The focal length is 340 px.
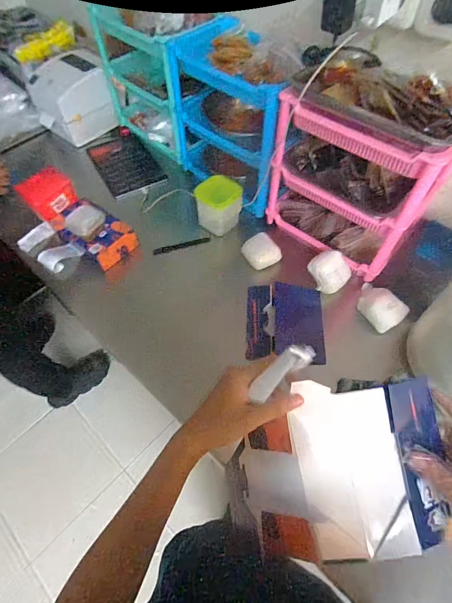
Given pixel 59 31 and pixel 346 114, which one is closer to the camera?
pixel 346 114

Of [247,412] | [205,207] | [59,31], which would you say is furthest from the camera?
[59,31]

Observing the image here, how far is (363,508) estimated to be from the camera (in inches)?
14.33

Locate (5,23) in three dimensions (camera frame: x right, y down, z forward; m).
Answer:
(-0.764, -0.963, 1.184)

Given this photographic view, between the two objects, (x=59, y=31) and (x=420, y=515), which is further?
(x=59, y=31)

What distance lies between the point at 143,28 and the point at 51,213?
0.477 m

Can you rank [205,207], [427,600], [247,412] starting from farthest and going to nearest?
[205,207]
[427,600]
[247,412]

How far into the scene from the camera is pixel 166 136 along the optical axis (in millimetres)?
976

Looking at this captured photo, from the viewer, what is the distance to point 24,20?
119.3 cm

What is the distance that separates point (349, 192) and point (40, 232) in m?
0.744

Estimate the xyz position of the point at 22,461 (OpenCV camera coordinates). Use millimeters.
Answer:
(-751, 591, 1263)

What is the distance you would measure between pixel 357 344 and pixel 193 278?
1.353 ft

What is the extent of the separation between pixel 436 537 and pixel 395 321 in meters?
0.395

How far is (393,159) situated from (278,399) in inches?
17.33

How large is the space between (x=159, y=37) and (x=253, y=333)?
2.185ft

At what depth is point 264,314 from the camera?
2.371 feet

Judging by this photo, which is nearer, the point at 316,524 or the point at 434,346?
the point at 316,524

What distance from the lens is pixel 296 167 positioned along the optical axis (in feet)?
2.462

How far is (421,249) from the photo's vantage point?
73.0cm

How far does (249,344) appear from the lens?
27.51 inches

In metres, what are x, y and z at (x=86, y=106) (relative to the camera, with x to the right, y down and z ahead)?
(-0.410, -0.574, 1.005)

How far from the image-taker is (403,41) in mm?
608

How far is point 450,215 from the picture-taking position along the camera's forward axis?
2.223ft
